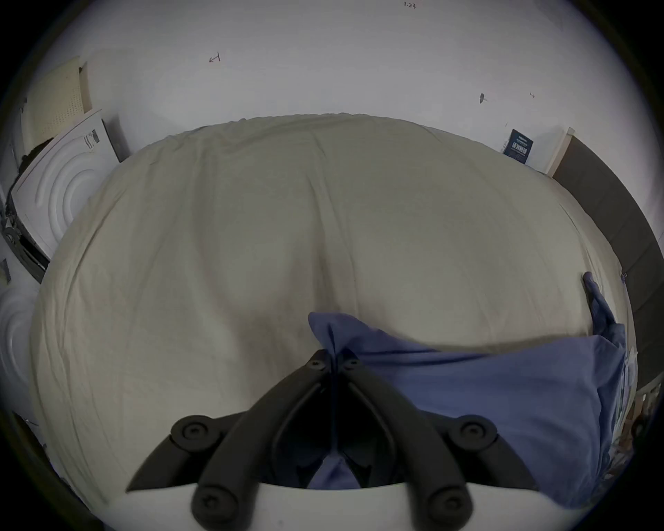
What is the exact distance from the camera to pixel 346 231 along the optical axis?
180 mm

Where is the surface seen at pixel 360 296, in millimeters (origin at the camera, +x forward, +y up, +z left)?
(142, -22, -21)

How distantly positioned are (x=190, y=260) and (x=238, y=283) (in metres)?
0.063

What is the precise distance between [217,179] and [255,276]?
7.53 inches

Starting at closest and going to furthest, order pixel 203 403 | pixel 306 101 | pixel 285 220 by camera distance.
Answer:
1. pixel 203 403
2. pixel 285 220
3. pixel 306 101

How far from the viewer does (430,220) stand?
0.197 meters

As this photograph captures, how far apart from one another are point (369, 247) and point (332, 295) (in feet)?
0.186

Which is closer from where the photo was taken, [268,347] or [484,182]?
[268,347]

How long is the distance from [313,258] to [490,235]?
0.718 feet

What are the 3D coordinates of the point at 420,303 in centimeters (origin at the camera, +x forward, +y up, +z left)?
(14.1, -2.9, -6.8)

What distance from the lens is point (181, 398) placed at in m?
0.092

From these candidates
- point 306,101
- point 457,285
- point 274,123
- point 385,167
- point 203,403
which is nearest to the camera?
point 203,403

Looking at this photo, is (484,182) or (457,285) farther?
(484,182)

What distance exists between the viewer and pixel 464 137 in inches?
21.60

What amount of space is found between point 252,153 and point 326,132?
0.165 meters

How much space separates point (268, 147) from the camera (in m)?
0.300

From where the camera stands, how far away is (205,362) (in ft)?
0.363

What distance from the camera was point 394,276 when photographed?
154 millimetres

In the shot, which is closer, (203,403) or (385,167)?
(203,403)

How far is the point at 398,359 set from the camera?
0.128 metres

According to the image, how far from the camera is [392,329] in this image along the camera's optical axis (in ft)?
0.423

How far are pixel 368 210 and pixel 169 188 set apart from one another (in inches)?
12.41

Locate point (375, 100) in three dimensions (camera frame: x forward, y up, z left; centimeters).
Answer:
(50.7, 56.9, -14.8)
